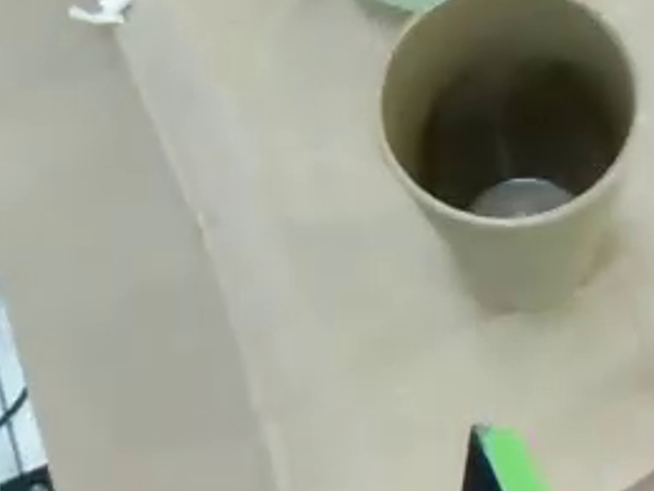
[request] If I'm looking through this camera, how far away is the surface at x=149, y=459?
[reply] 45.0cm
[request] What's the depth to the tan tumbler at x=506, y=164?
[reply] 42.1cm
[request] Measure the straight-line distance from the surface at x=438, y=157 to the tan tumbler at x=506, y=164.
[reply] 5.5cm
[request] Can you tell how far the surface at x=539, y=159 is from the camera?
[reply] 41.6cm
[request] the surface at x=386, y=210 further than 57cm from cam
Reply YES or NO.
[reply] NO
[request] What is the true 3D distance from the surface at x=142, y=371 to the surface at x=386, y=210?
[reply] 15.1cm
[request] What distance is the surface at x=142, y=371 from the camera at?
[reply] 46.6cm
